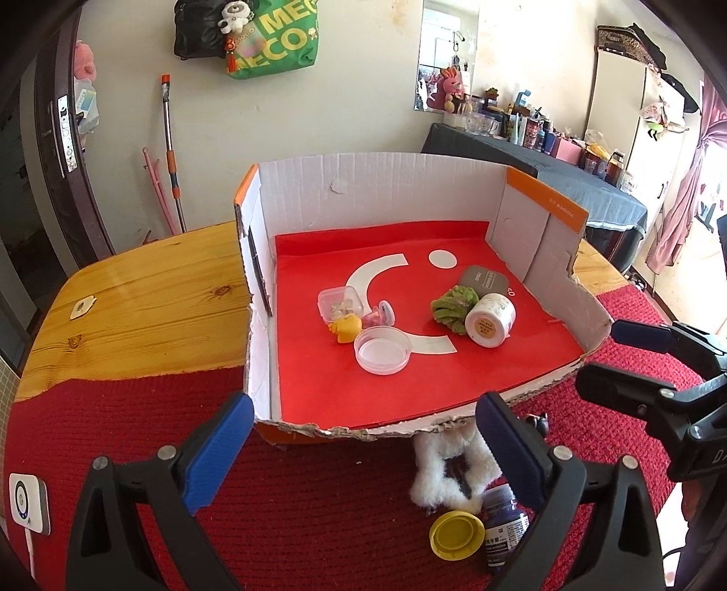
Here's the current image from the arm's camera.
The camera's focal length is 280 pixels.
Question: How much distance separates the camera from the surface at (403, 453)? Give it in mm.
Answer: Looks like 158 mm.

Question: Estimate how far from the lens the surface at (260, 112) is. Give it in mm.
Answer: It's roughly 857 mm from the lens.

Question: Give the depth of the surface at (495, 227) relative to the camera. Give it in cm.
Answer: Its depth is about 31.7 cm.

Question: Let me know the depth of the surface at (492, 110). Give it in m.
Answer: Maybe 0.946 m.

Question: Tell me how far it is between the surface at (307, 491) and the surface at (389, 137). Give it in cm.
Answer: Estimated: 133.1 cm.

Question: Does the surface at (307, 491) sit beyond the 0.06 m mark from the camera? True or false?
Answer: true

